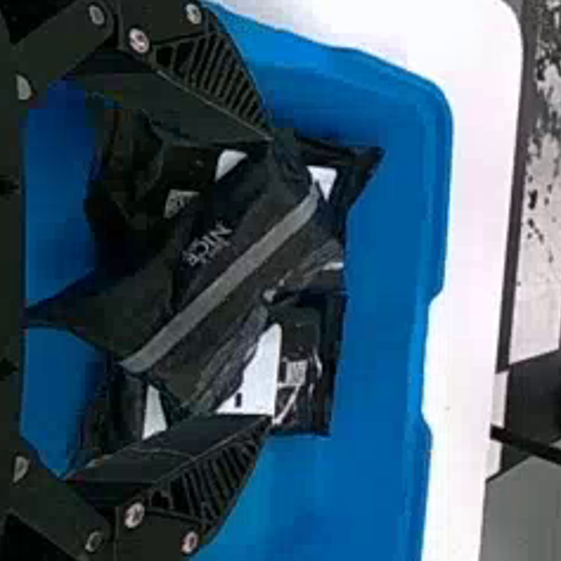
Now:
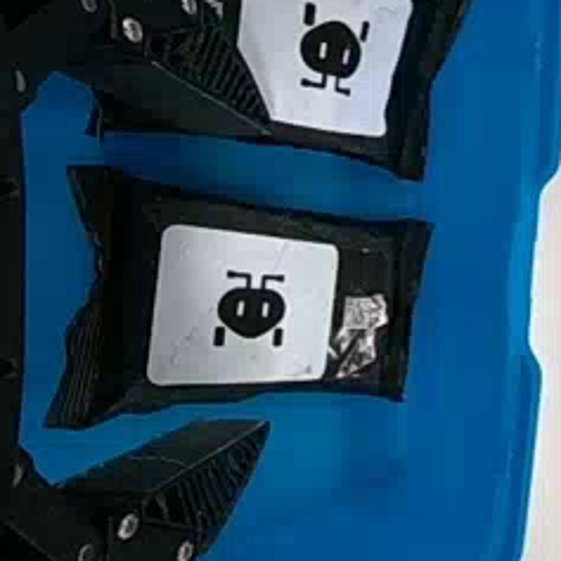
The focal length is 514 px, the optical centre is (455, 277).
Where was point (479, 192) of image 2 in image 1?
[387, 299]
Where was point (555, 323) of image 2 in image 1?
[440, 386]
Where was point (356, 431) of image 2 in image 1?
[282, 489]
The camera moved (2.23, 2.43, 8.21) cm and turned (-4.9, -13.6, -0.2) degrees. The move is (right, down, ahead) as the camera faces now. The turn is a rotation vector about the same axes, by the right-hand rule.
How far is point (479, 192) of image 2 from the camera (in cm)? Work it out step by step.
Same point in image 1: (387, 299)
Lens distortion: small
Corrected for the turn = (387, 299) rotated by (4.9, 13.6, 0.2) degrees = (510, 255)
Parallax in y = 255 - 192 = 63 px
Pixels from centre = 255 - 277 = -22 px
Depth = (focal length × move down - pixels from centre × move ahead) / parallax = (514 × 2.43 - (-22) × 8.21) / 63 = (1249.02 - (-180.62)) / 63 = 1429.64 / 63 = 22.7 cm
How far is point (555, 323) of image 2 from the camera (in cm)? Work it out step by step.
Same point in image 1: (440, 386)
Lens distortion: small
Corrected for the turn = (440, 386) rotated by (4.9, 13.6, 0.2) degrees = (563, 343)
Parallax in y = 343 - 323 = 20 px
Pixels from centre = 343 - 277 = 66 px
Depth = (focal length × move down - pixels from centre × move ahead) / parallax = (514 × 2.43 - 66 × 8.21) / 20 = (1249.02 - 541.86) / 20 = 707.16 / 20 = 35.4 cm
